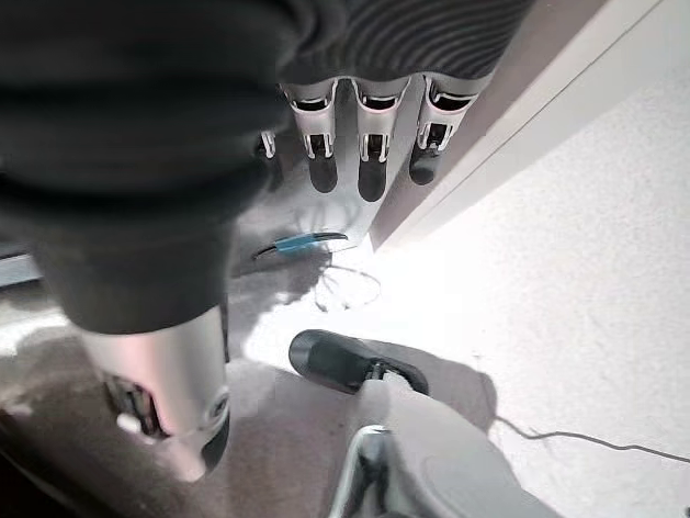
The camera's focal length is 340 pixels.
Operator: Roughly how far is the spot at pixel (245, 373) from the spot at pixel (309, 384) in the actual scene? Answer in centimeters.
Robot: 9.5 centimeters
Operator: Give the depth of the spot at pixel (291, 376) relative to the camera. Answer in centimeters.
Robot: 49.3 centimeters
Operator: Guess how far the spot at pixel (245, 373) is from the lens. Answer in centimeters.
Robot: 48.7 centimeters
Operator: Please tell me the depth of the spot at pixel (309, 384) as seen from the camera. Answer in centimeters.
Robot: 49.4 centimeters
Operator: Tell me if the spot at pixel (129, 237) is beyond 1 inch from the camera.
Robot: Yes
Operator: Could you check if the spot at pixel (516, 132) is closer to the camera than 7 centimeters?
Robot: No
